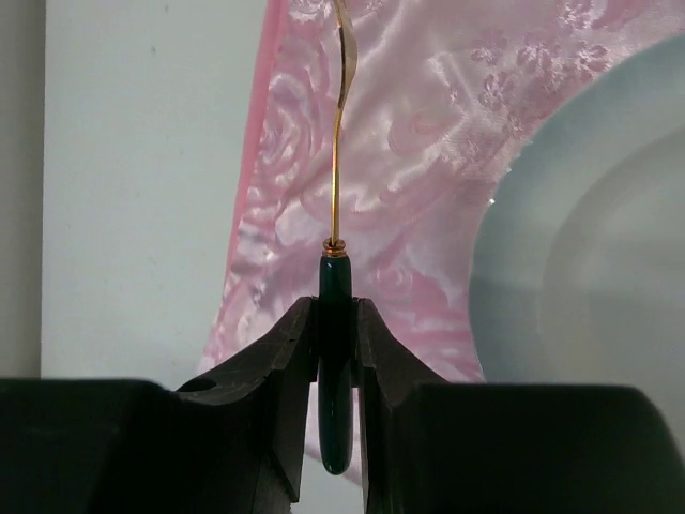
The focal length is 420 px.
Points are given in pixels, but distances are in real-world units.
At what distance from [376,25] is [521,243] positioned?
142mm

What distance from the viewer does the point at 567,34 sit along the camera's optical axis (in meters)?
0.18

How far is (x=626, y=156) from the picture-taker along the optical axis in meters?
0.17

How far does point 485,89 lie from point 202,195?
0.713ft

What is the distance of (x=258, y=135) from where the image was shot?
0.930ft

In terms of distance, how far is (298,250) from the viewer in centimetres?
27.7

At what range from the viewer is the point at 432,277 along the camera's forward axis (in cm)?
23.7

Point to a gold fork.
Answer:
(335,180)

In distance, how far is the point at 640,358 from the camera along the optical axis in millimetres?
188

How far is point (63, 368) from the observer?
18.06 inches

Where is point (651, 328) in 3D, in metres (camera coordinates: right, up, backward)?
(0.133, -0.033, -0.185)

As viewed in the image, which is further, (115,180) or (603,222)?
(115,180)

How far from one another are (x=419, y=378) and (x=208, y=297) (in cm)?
28.5

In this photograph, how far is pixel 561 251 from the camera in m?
0.19

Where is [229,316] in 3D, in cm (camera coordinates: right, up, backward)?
(-9.2, -4.7, -31.6)

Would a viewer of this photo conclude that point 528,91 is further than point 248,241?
No

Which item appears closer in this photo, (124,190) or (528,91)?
(528,91)

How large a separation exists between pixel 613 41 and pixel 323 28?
153 millimetres
